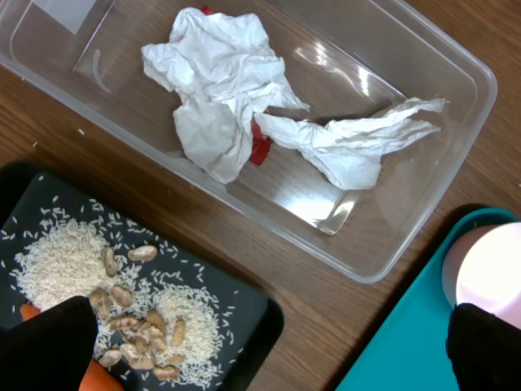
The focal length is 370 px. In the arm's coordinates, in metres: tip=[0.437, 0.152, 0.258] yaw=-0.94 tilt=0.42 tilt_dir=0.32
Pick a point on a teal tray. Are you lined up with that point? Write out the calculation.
Teal tray: at (402, 362)
Going straight down, the gripper lands at: (236, 210)
Offset right in the image: about 0.175 m
Offset up in the image: about -0.164 m
Image right, in the arm's axes = (cos(yaw), sin(yaw)) = (cos(-0.94), sin(-0.94)) = (0.590, -0.808)
Image up, in the arm's axes = (-sin(yaw), cos(yaw)) = (0.808, 0.590)
Move = offset right * image right + offset up * image up = 0.175 * (0.590, -0.808) + (-0.164) * (0.808, 0.590) = (-0.029, -0.238) m
Goal = tip + move = (0.437, 0.152) + (-0.029, -0.238) = (0.408, -0.086) m
Length of the move = sqrt((-0.029)^2 + (-0.238)^2) = 0.240 m
Lined up (within 0.02 m)? 0.240 >= 0.02, so no
